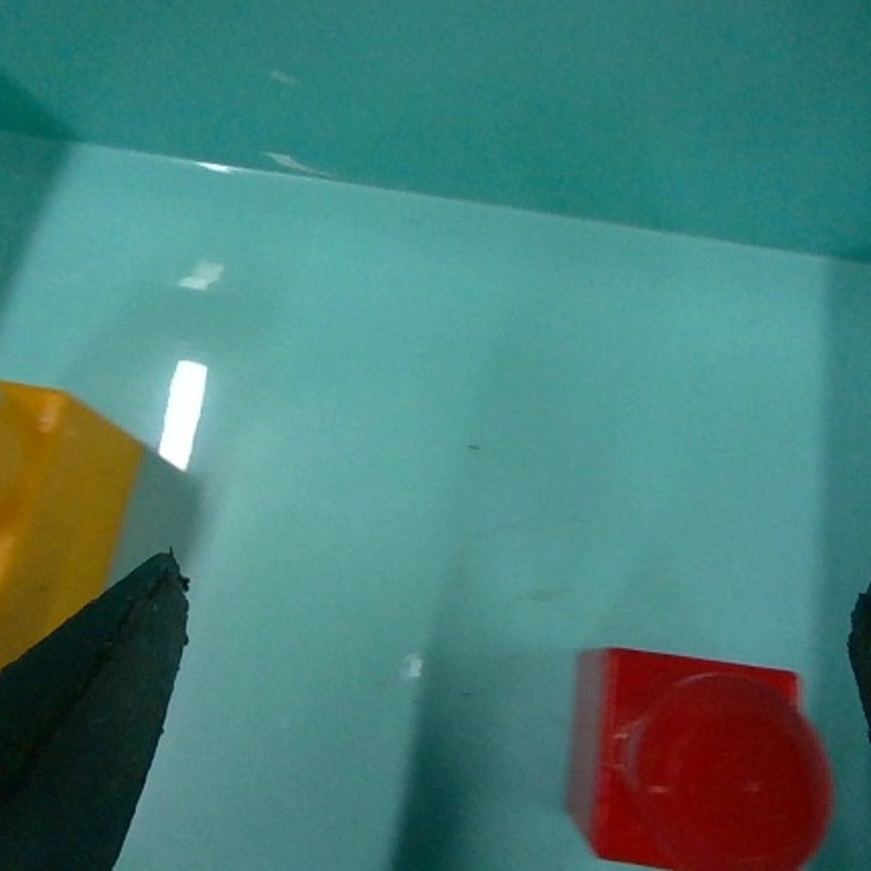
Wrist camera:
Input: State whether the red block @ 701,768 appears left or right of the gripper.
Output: right
